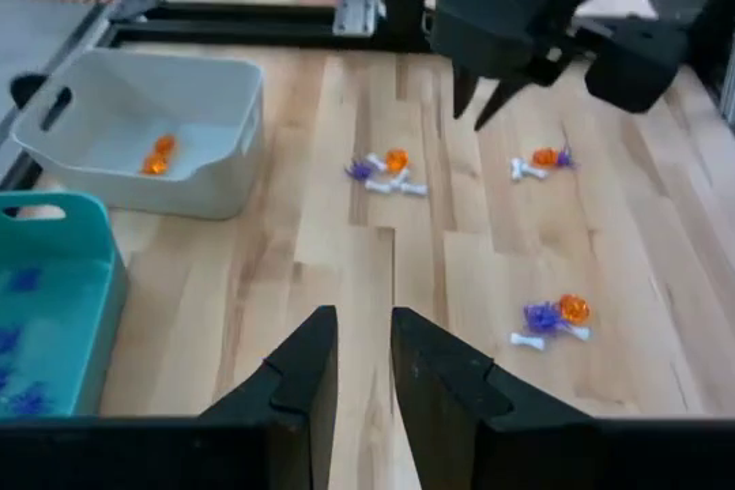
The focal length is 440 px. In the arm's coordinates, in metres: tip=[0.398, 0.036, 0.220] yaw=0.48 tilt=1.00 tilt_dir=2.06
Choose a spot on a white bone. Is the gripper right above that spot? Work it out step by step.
White bone: pixel (519, 339)
Where the gripper would land: (347, 484)
Error right in the picture ≈ 0.136 m
Error up in the picture ≈ 0.098 m
Picture right, in the arm's axes = (cos(yaw), sin(yaw)) = (cos(0.48), sin(0.48)) = (0.887, 0.462)
Picture up, in the arm's axes = (-sin(yaw), cos(yaw)) = (-0.462, 0.887)
Move = error right × picture right + error up × picture up = 0.136 × (0.887, 0.462) + 0.098 × (-0.462, 0.887) = (0.075, 0.150) m
New position = tip + move = (0.398, 0.036) + (0.075, 0.150) = (0.473, 0.186) m
Length of the move = √(0.075² + 0.150²) = 0.168 m
Lined up (within 0.02 m)? 0.168 ≥ 0.02, so no
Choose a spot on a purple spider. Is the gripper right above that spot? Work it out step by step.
Purple spider: pixel (29, 403)
Where the gripper would land: (347, 484)
Error right in the picture ≈ -0.227 m
Error up in the picture ≈ 0.051 m
Picture right, in the arm's axes = (cos(yaw), sin(yaw)) = (cos(0.48), sin(0.48)) = (0.887, 0.462)
Picture up, in the arm's axes = (-sin(yaw), cos(yaw)) = (-0.462, 0.887)
Move = error right × picture right + error up × picture up = -0.227 × (0.887, 0.462) + 0.051 × (-0.462, 0.887) = (-0.225, -0.060) m
New position = tip + move = (0.398, 0.036) + (-0.225, -0.060) = (0.173, -0.024) m
Length of the move = √((-0.225)² + (-0.060)²) = 0.233 m
Lined up (within 0.02 m)? 0.233 ≥ 0.02, so no
